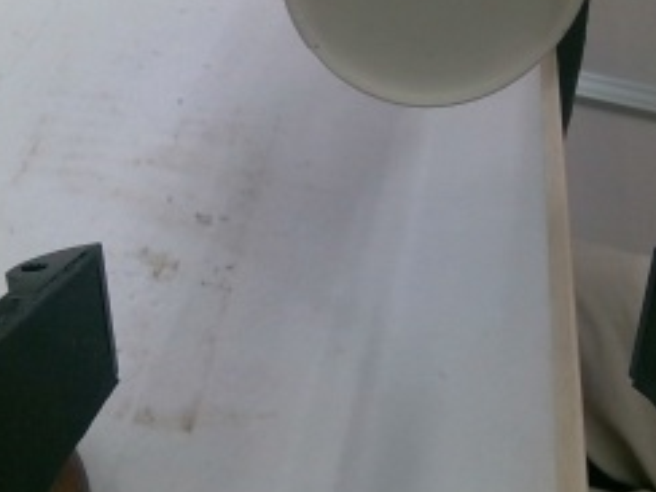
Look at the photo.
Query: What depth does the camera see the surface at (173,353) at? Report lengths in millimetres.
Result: ~238 mm
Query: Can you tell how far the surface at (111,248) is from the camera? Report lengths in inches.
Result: ~10.4 in
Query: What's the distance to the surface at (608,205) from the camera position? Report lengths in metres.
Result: ~1.110 m
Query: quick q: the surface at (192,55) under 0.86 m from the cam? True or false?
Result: true
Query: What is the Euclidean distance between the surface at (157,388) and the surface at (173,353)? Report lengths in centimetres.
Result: ~1.6 cm
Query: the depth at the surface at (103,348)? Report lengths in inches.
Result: ~3.8 in
